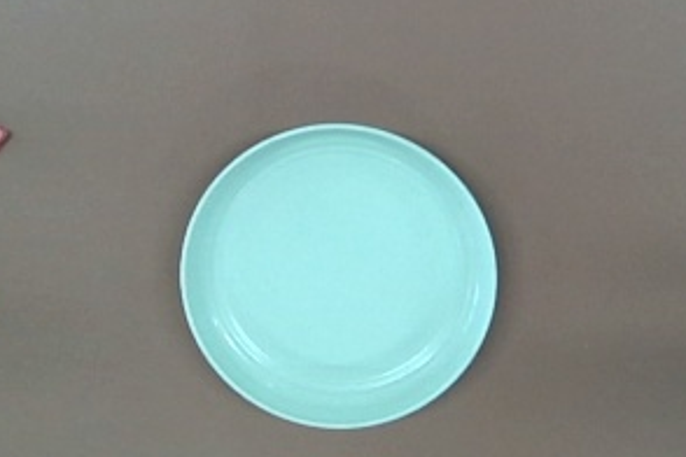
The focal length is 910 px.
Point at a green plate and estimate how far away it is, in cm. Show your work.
Pixel: (341, 273)
Opposite edges: (180, 277), (498, 277)
Size in pixels = 498 − 180 = 318 px
True size ≈ 20.0 cm
Distance = focal length × true size ÷ size in pixels = 910 × 20.0 ÷ 318 = 57.2 cm
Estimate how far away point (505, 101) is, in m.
0.57
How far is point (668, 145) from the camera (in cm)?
56.7
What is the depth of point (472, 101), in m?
0.57
